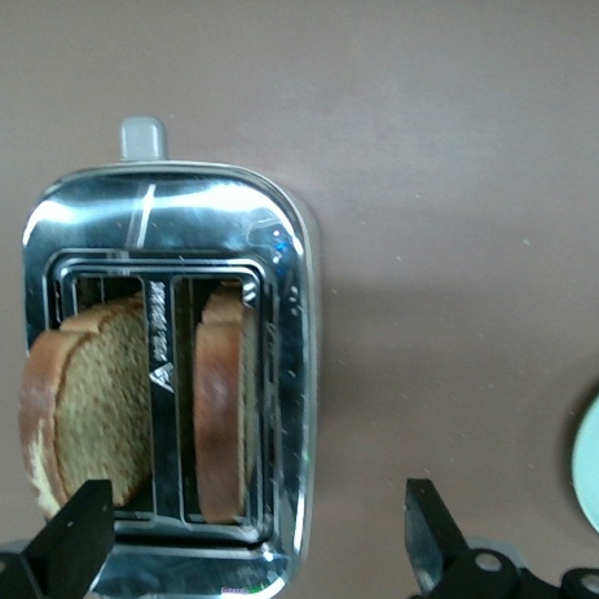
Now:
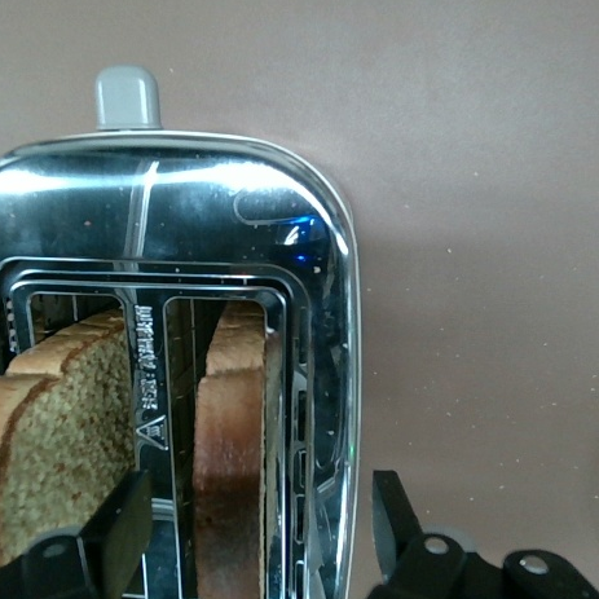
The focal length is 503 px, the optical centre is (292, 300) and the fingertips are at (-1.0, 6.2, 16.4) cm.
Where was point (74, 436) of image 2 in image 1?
[104, 379]
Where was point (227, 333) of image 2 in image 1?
[216, 300]
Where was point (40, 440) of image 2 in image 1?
[84, 375]
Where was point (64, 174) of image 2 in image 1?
[102, 190]
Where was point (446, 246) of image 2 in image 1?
[396, 254]
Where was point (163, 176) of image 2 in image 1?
[172, 192]
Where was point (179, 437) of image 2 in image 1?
[181, 385]
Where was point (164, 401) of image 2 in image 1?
[171, 354]
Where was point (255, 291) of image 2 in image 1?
[237, 272]
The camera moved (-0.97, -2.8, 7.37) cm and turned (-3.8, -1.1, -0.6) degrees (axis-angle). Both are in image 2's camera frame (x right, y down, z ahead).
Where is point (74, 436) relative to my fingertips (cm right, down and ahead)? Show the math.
In image 1: (104, 379)
Lens distortion: small
Without the rotation = (104, 379) rotated by (3.8, 1.1, 0.6) degrees = (116, 343)
Parallax in y = 343 - 436 = -93 px
Pixels from centre = 343 - 300 = 43 px
Depth = (focal length · move down - pixels from centre · move ahead) / parallax = (503 · (-2.8) - 43 · 7.37) / (-93) = (-1408.4 - 316.91) / (-93) = -1725.31 / (-93) = 18.6 cm
Right of the camera = (x - centre x) · depth / focal length = (74 - 292) · 18.6 / 503 = -8.1 cm
Down from the camera = (y - centre y) · depth / focal length = (436 - 300) · 18.6 / 503 = 5.0 cm
Offset = (right, down, depth) - fingertips = (-8.1, 5.0, 18.6) - (-1.0, 6.2, 16.4) = (-7.1, -1.2, 2.2) cm
Would closing now pinch that exact spot? no
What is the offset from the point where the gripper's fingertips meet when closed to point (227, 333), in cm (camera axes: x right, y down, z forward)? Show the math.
In image 1: (216, 300)
Lens distortion: small
Without the rotation = (216, 300) rotated by (3.8, 1.1, 0.6) degrees = (226, 266)
Parallax in y = 266 - 333 = -67 px
Pixels from centre = 266 - 300 = -34 px
Depth = (focal length · move down - pixels from centre · move ahead) / parallax = (503 · (-2.8) - (-34) · 7.37) / (-67) = (-1408.4 - (-250.58)) / (-67) = -1157.82 / (-67) = 17.3 cm
Right of the camera = (x - centre x) · depth / focal length = (227 - 292) · 17.3 / 503 = -2.2 cm
Down from the camera = (y - centre y) · depth / focal length = (333 - 300) · 17.3 / 503 = 1.1 cm
Offset = (right, down, depth) - fingertips = (-2.2, 1.1, 17.3) - (-1.0, 6.2, 16.4) = (-1.2, -5.1, 0.9) cm
Would closing now pinch that exact spot? no
